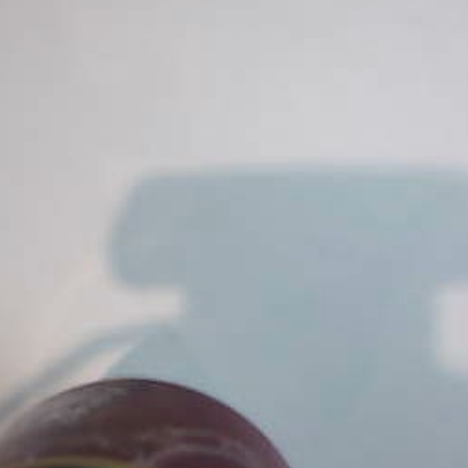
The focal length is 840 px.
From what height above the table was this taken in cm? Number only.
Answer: 18.8
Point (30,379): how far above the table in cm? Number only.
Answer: 0.0
